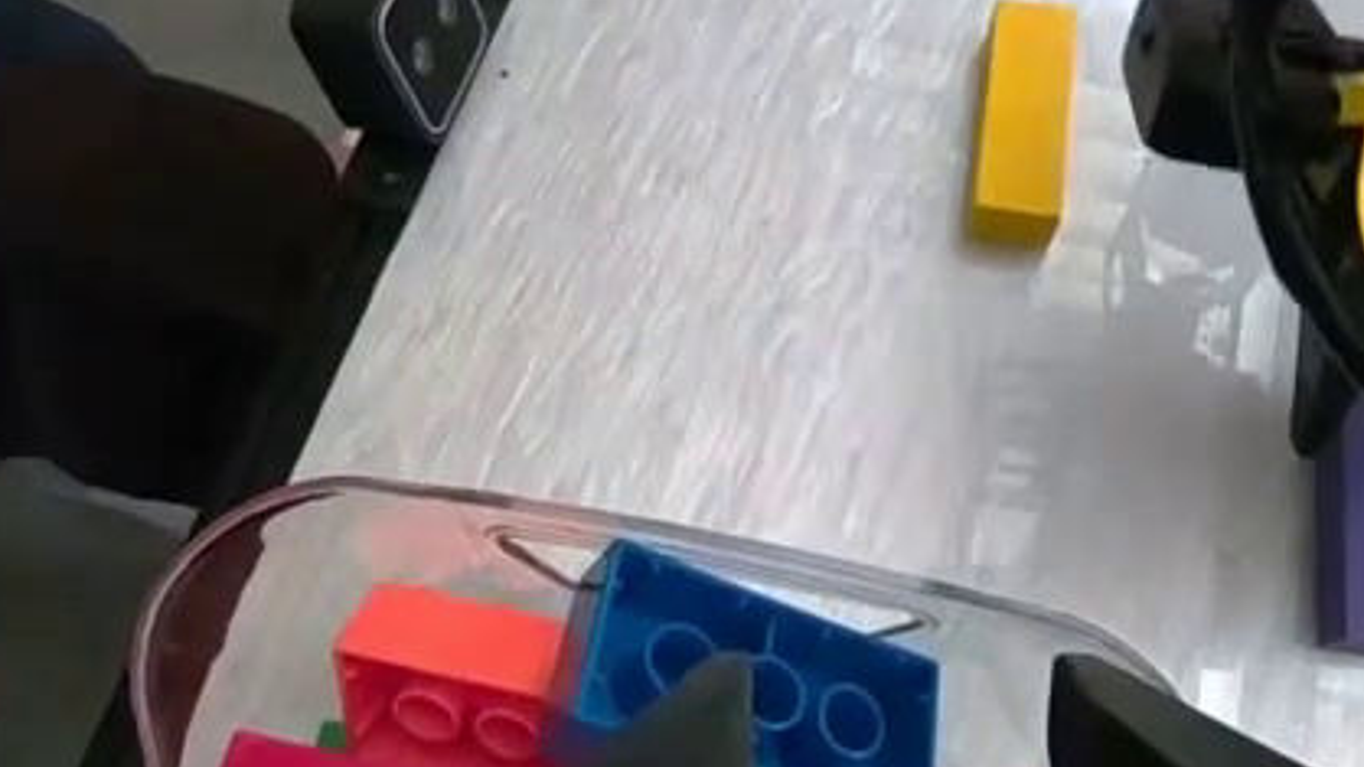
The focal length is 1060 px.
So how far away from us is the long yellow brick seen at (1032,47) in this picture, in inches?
12.6in
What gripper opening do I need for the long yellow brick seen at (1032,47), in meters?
0.027m
